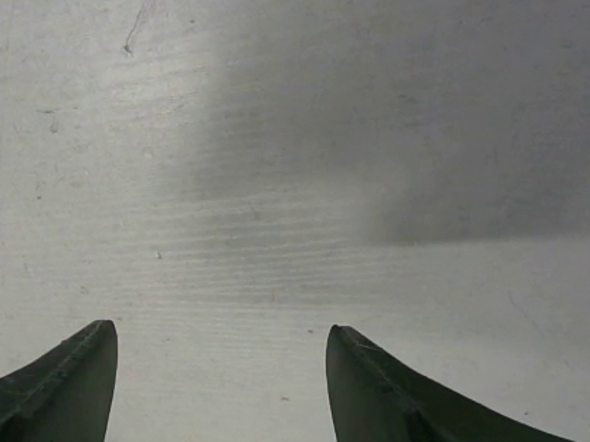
Q: How far does the camera sit from the point at (237, 330)? Tell me briefly.
A: 20.1 cm.
Q: Who's farther from the camera here, the point at (118, 264) or the point at (339, 411)? Tell me briefly.
A: Probably the point at (118, 264).
Q: farther from camera: the point at (16, 119) or the point at (394, 345)? Answer in a sentence.
A: It would be the point at (394, 345).
Q: From the camera, how far is the point at (40, 40)? Answer in a sentence.
A: It's roughly 14.6 cm from the lens.
Q: Estimate how far the point at (533, 118) lies from the point at (339, 411) in the physical scene. Tell me briefly.
A: Estimated: 8.3 cm.
Q: How distant is the point at (40, 40) from the point at (118, 264)? Tell me briefly.
A: Approximately 7.7 cm.
Q: how far away is the point at (533, 118) from the camera in this shot
Answer in a sentence.
A: Its depth is about 14.2 cm.
Q: How much distance lies between the point at (237, 330) and the point at (394, 345), point to point? Tell me briefly.
A: Roughly 5.4 cm.
